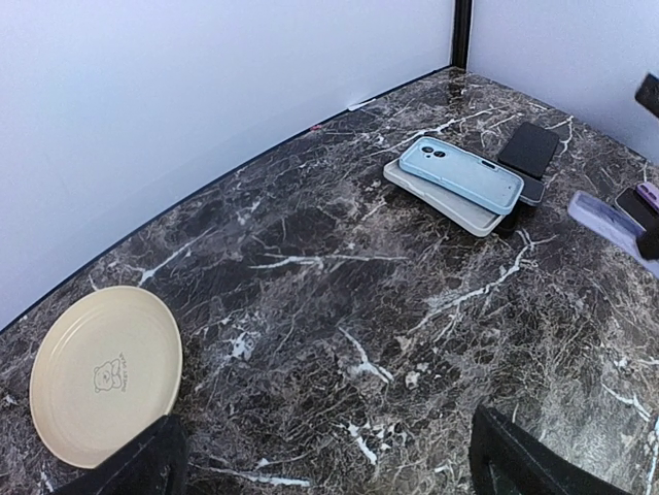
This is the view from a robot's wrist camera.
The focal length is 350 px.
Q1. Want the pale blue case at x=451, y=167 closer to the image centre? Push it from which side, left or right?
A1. right

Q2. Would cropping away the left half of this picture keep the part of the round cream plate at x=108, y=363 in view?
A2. no

